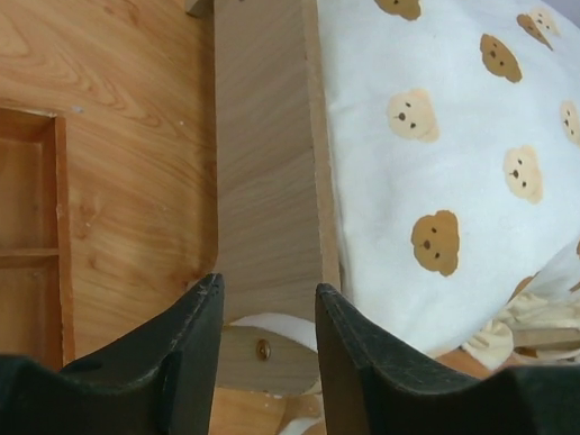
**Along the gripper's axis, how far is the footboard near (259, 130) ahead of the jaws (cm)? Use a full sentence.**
The approach depth from the fingertips to the footboard near (259, 130) is about 15.3 centimetres.

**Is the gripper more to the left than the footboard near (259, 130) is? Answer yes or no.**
no

